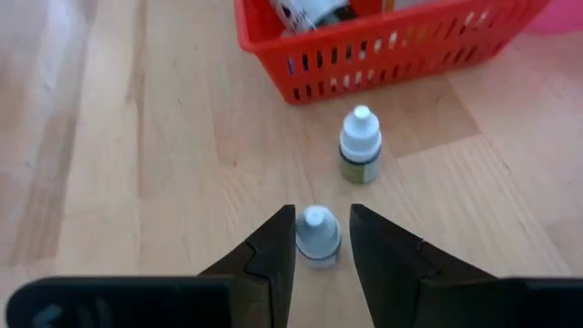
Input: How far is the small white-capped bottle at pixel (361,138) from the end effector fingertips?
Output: Roughly 3.7 centimeters
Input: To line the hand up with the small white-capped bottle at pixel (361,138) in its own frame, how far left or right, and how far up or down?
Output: Right: 1.7 centimeters, up: 2.4 centimeters
